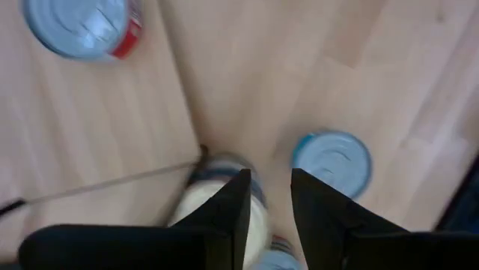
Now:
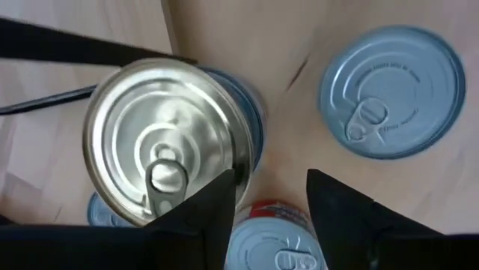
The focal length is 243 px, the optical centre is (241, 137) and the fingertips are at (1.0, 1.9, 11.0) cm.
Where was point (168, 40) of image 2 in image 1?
[194, 139]
